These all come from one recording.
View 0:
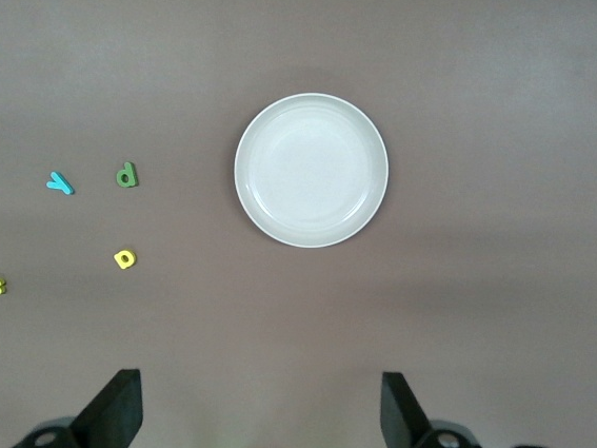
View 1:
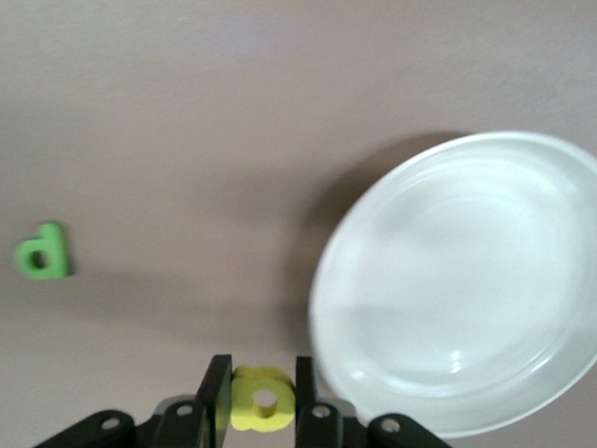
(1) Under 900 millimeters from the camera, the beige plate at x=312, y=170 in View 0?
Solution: yes
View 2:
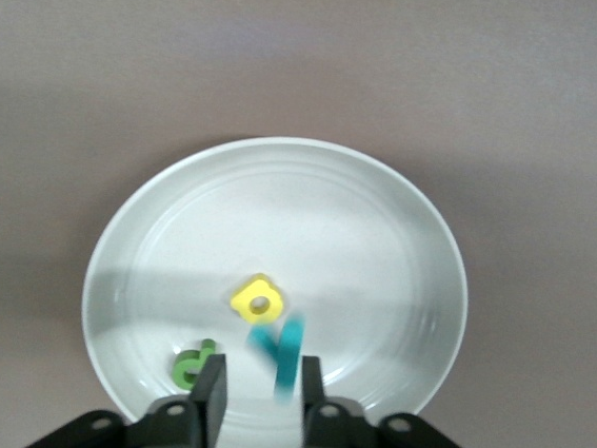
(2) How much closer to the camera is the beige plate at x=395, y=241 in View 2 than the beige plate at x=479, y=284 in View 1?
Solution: 43 millimeters
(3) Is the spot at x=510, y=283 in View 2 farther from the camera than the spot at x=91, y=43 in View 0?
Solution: no
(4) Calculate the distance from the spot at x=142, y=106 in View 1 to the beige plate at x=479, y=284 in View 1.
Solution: 224 millimeters
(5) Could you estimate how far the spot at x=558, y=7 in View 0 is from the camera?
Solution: 506 millimeters
